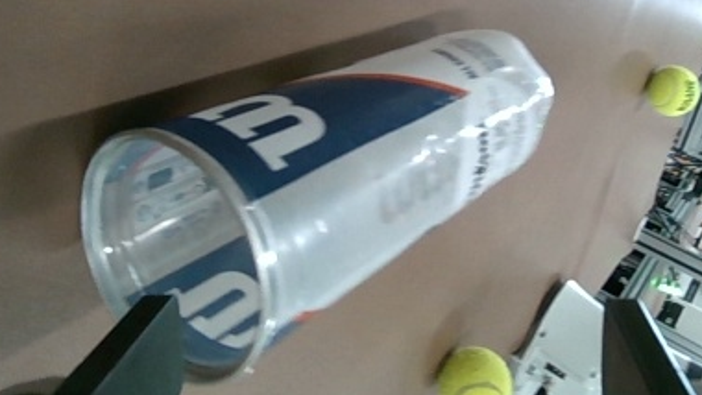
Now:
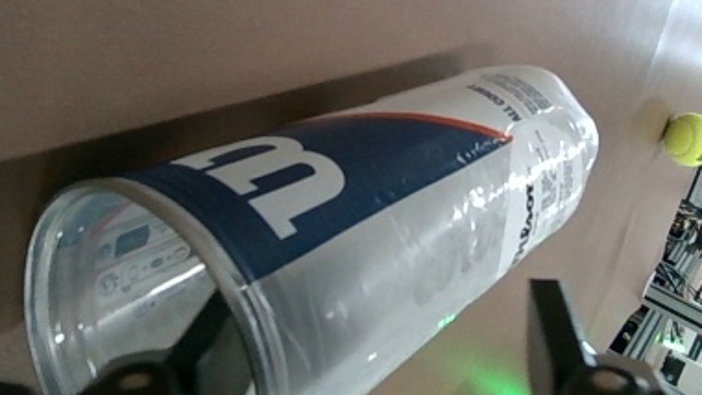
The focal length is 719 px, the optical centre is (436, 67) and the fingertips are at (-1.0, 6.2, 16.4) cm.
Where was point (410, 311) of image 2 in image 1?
[378, 227]
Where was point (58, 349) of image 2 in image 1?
[108, 259]
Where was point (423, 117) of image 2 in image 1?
[391, 76]
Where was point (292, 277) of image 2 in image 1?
[284, 199]
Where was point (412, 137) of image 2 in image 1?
[381, 93]
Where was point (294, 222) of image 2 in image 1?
[284, 159]
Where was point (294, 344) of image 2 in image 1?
[286, 248]
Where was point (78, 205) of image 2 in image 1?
[121, 149]
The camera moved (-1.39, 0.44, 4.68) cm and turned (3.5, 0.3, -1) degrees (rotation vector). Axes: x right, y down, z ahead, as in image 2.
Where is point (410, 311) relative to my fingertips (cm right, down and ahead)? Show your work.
Same point in image 1: (378, 227)
Lens distortion: small
Corrected for the turn = (378, 227) rotated by (-3.5, -0.3, 1) degrees = (370, 273)
Shift in x = 370 − 410 = -40 px
Pixels from centre = 370 − 436 = -66 px
Depth = (focal length × move right − pixels from centre × move ahead) / shift = (719 × (-1.39) − (-66) × 4.68) / (-40) = (-999.41 − (-308.88)) / (-40) = -690.53 / (-40) = 17.3 cm
Right of the camera = (x − centre x) × depth / focal length = (410 − 436) × 17.3 / 719 = -0.6 cm
Down from the camera = (y − centre y) × depth / focal length = (311 − 67) × 17.3 / 719 = 5.9 cm
Offset = (right, down, depth) − fingertips = (-0.6, 5.9, 17.3) − (-1.0, 6.2, 16.4) = (0.4, -0.3, 0.9) cm
Would closing now pinch that exact spot? maybe
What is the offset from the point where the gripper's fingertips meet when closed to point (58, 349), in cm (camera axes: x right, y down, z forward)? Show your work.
Same point in image 1: (108, 259)
Lens distortion: small
Corrected for the turn = (108, 259) rotated by (-3.5, -0.3, 1) degrees = (94, 301)
Shift in y = 301 − 349 = -48 px
Pixels from centre = 301 − 67 = 234 px
Depth = (focal length × move down − pixels from centre × move ahead) / shift = (719 × 0.44 − 234 × 4.68) / (-48) = (316.36 − 1095.12) / (-48) = -778.76 / (-48) = 16.2 cm
Right of the camera ≈ -8.6 cm
Down from the camera ≈ 6.5 cm
Offset = (right, down, depth) − fingertips = (-8.6, 6.5, 16.2) − (-1.0, 6.2, 16.4) = (-7.6, 0.3, -0.2) cm
Would closing now pinch that exact spot? no
